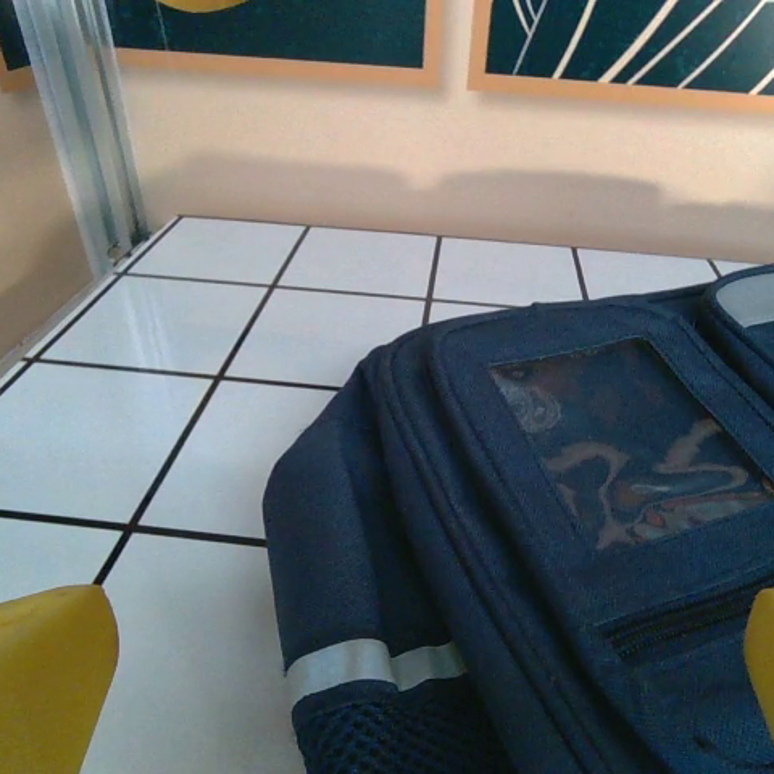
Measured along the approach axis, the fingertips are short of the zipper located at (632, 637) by 4.6 cm.
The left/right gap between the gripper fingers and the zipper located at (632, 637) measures 5.2 cm right.
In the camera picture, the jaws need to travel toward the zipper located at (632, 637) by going down.
